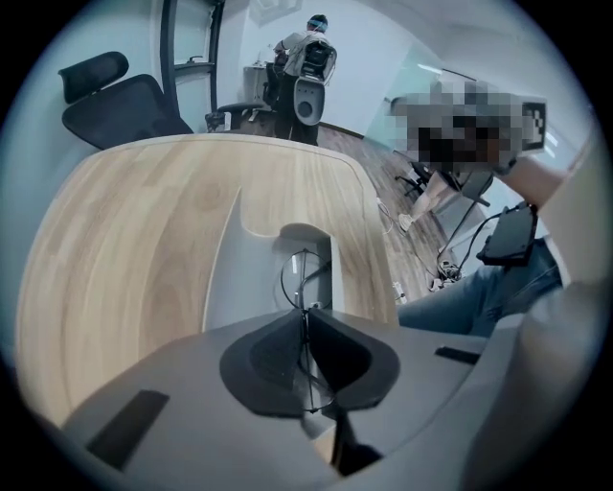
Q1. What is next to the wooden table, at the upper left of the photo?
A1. An office chair with a headrest.

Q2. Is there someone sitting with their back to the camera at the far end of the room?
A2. Yes, someone is sitting there facing away from the camera.

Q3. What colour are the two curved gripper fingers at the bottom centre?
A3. The gripper fingers are black.

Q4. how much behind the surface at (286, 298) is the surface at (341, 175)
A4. 113 millimeters

